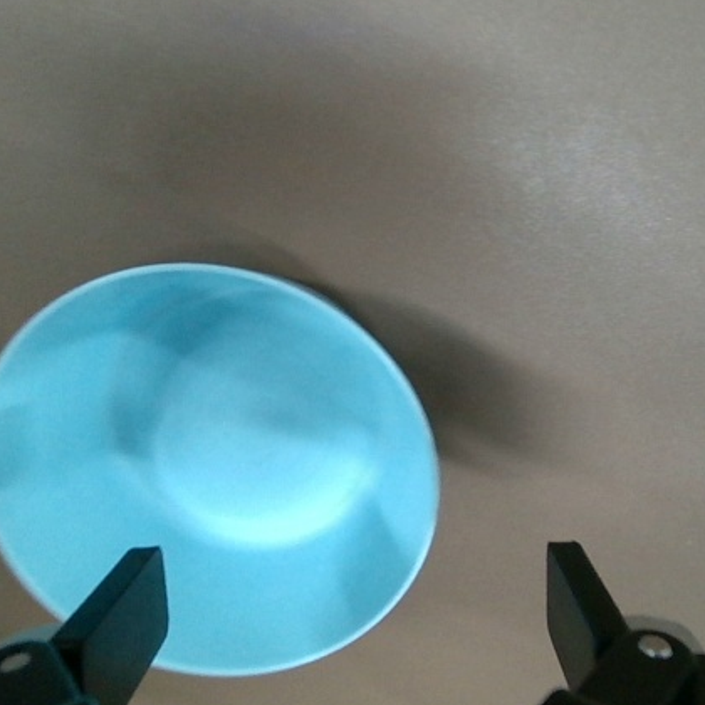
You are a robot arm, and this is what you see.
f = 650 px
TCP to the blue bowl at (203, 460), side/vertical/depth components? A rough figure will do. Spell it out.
left: five centimetres, then up: one centimetre, then forward: five centimetres

